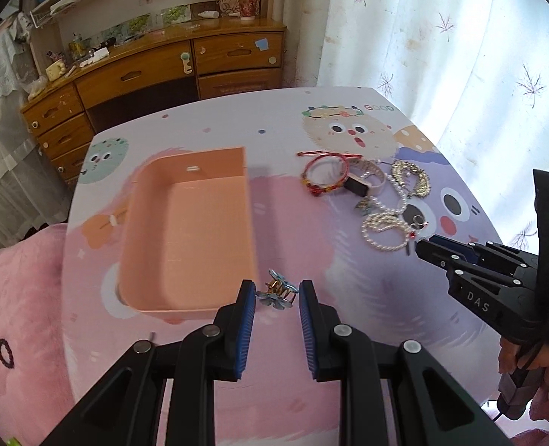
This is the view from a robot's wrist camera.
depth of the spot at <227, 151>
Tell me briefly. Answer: The spot at <227, 151> sits about 25.8cm away.
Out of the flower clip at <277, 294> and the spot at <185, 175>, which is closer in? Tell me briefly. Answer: The flower clip at <277, 294> is nearer the lens.
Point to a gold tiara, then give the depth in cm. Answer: No gold tiara in view, so I can't say.
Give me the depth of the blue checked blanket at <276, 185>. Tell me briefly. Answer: This photo doesn't show any blue checked blanket.
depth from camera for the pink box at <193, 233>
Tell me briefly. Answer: 25.0cm or so.
